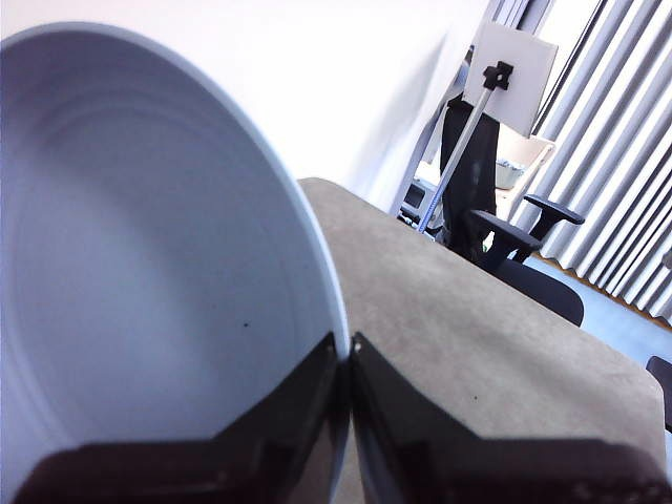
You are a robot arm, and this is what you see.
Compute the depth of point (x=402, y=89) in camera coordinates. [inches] ~50.0in
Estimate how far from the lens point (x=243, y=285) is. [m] ~0.155m
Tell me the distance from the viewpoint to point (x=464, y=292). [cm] ~86.7cm
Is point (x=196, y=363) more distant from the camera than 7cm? yes
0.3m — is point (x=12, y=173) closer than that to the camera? yes
